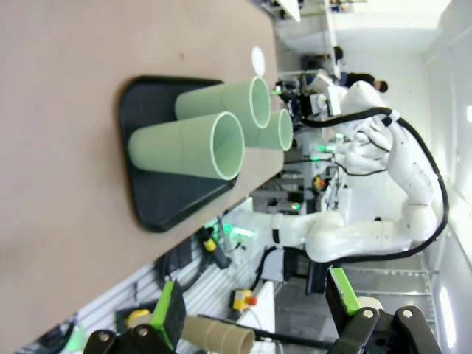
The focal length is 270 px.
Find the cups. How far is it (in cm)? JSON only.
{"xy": [188, 144], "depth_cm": 31.9}
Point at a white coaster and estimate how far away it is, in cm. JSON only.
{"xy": [257, 59], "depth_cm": 79.2}
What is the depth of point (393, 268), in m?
3.94
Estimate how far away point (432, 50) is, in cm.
336.7
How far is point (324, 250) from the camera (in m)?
0.79
